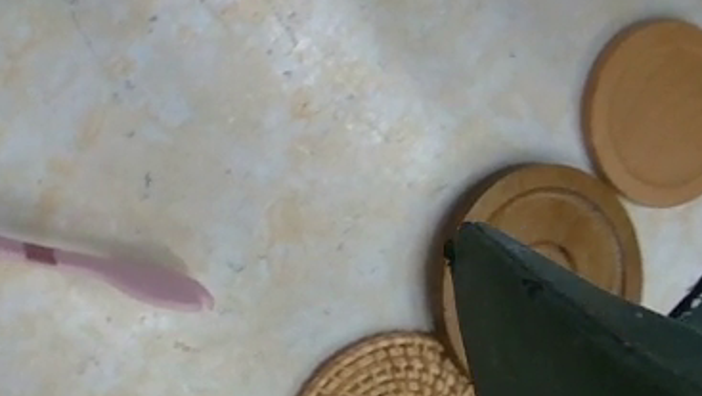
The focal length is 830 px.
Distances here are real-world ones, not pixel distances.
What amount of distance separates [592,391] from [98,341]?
0.851 ft

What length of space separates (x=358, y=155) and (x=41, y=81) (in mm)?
138

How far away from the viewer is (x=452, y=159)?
384mm

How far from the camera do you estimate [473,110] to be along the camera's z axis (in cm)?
38.5

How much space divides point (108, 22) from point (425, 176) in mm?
155

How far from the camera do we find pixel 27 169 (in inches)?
12.04

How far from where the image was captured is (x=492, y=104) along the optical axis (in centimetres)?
38.9

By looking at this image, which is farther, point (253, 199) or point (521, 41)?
point (521, 41)

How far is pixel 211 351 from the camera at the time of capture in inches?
13.66

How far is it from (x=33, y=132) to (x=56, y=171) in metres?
0.017

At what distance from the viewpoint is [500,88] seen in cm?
38.9

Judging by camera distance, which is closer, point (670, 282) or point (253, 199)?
point (253, 199)

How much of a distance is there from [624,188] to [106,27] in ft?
0.834

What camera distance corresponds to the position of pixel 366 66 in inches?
14.18

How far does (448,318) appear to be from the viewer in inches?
14.71

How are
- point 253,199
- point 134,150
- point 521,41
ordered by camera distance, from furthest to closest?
point 521,41 > point 253,199 > point 134,150

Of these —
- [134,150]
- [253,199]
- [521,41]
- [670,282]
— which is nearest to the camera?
[134,150]

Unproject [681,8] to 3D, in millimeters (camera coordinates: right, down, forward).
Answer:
(158, -93, 427)

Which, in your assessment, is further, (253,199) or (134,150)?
(253,199)

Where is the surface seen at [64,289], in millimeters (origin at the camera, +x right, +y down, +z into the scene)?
(-114, 37, 318)

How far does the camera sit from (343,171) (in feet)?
1.187

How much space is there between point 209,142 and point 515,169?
0.459 ft

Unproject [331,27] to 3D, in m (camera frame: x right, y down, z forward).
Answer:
(-0.009, -0.073, 0.352)
